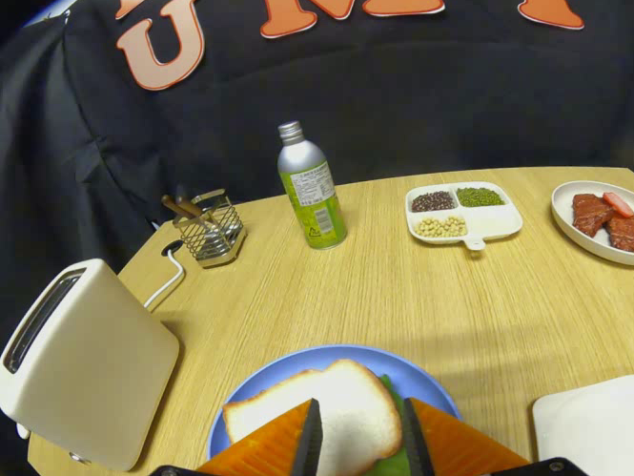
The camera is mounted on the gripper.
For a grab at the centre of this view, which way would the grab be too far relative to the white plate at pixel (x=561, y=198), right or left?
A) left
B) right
A)

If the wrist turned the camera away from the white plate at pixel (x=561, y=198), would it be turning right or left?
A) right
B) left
B)

